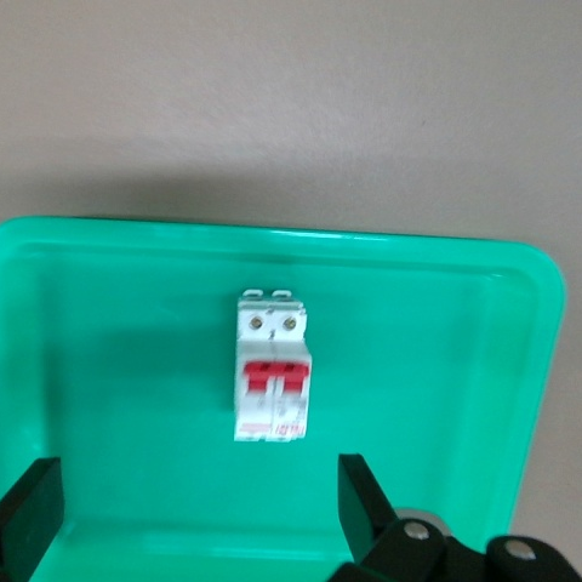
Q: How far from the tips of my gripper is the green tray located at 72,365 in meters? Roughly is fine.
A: About 0.16 metres
